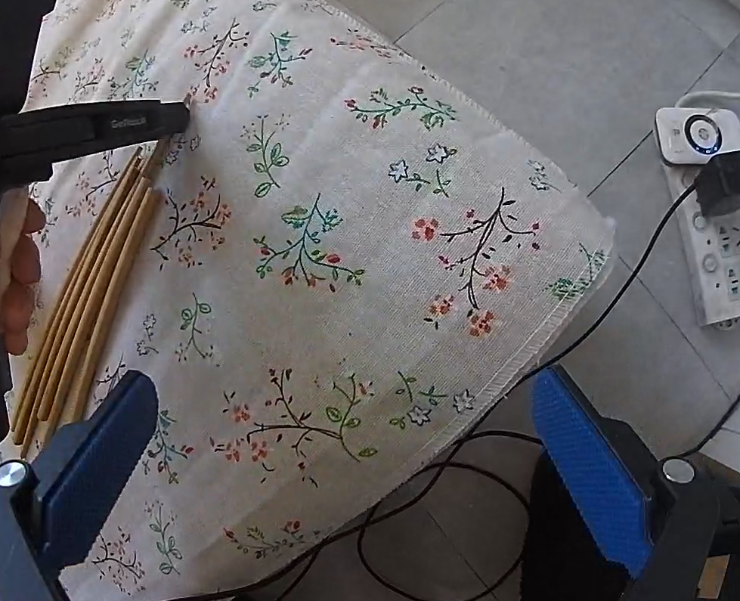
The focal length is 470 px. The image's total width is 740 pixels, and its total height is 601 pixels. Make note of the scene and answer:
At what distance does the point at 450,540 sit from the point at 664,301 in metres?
0.32

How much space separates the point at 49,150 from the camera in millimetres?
134

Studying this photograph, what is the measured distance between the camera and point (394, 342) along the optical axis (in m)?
0.19

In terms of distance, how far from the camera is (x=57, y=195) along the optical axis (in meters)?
0.28

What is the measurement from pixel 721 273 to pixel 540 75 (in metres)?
0.29

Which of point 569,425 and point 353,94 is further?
point 353,94

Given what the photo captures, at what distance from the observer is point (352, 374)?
19.4cm

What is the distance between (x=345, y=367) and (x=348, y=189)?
0.08 m

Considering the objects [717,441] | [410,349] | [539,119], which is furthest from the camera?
[539,119]

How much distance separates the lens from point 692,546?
0.169 feet

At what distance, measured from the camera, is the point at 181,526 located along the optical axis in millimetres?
212

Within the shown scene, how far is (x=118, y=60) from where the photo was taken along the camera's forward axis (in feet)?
0.93

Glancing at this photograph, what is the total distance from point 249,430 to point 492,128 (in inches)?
7.11

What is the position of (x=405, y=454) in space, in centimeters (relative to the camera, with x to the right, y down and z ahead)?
(1.5, 6.4, 18.6)

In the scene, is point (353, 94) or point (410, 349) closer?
point (410, 349)

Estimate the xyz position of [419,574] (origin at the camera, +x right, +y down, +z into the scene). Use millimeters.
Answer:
(56, 295, 435)

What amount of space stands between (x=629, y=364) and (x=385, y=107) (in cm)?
33.9

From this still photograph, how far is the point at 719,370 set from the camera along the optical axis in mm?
355

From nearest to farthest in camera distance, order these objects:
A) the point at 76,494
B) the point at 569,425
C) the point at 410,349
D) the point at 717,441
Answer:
the point at 76,494, the point at 569,425, the point at 410,349, the point at 717,441

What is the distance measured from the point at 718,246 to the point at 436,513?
0.38m

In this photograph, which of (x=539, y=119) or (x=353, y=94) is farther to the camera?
(x=539, y=119)

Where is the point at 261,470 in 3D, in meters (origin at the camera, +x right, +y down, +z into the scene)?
(-0.049, 0.079, 0.201)

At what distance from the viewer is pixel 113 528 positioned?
9.11 inches
